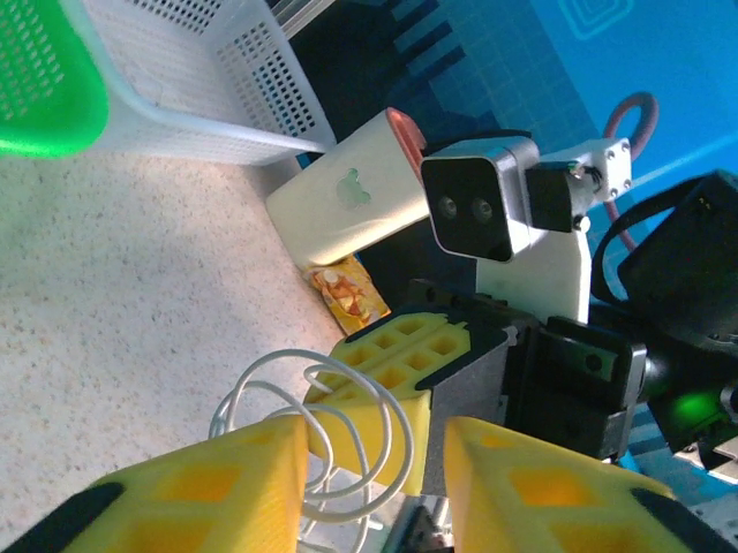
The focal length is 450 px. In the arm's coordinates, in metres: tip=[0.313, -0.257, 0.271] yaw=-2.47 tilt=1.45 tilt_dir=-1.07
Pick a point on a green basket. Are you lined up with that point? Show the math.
Green basket: at (52, 86)
Spot straight below the gripper: left of the image
Offset right in the image: about -0.122 m (measured in the arm's xy plane; from this camera angle, the point appears right of the landing spot)
Offset up in the image: about 0.254 m
Image right, in the arm's axes = (cos(yaw), sin(yaw)) = (cos(-2.47), sin(-2.47)) = (-0.783, -0.622)
Image up, in the arm's axes = (-sin(yaw), cos(yaw)) = (0.622, -0.783)
Move = offset right * image right + offset up * image up = -0.122 * (-0.783, -0.622) + 0.254 * (0.622, -0.783) = (0.254, -0.123) m
New position = tip + move = (0.313, -0.257) + (0.254, -0.123) = (0.567, -0.380) m
Length of the move = sqrt(0.254^2 + (-0.123)^2) = 0.282 m
Lined up (within 0.02 m)? 0.282 >= 0.02, so no
